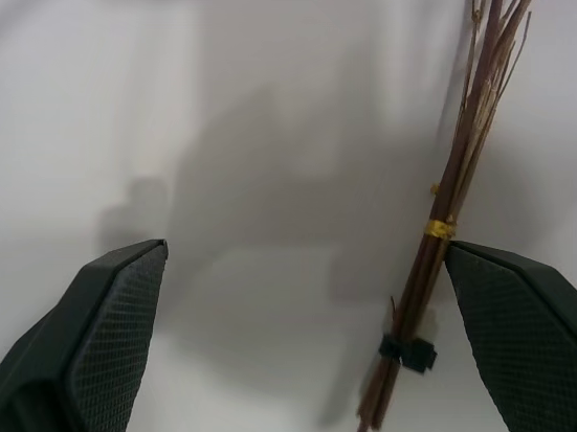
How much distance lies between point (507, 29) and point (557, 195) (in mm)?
43

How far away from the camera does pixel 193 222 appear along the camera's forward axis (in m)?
0.110

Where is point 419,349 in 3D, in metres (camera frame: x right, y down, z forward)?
(0.034, 0.035, 0.107)

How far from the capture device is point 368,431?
0.112m

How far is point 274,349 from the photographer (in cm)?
11.3

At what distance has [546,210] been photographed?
0.349 ft

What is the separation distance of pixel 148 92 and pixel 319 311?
74 millimetres

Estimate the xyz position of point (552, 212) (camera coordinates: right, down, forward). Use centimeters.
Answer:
(6.8, -0.1, 10.6)

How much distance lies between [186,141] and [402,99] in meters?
0.058

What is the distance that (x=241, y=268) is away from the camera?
0.365 feet

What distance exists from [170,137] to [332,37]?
0.161 feet

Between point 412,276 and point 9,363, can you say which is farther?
point 412,276

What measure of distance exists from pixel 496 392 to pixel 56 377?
7.8cm

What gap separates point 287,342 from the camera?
0.370ft

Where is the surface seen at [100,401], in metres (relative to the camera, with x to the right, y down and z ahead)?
(-0.030, 0.030, 0.065)

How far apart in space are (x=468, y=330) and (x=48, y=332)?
3.30 inches

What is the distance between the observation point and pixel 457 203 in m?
0.101

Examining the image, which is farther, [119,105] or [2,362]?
[119,105]

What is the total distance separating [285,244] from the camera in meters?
0.111

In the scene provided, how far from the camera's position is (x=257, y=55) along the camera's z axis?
105 mm
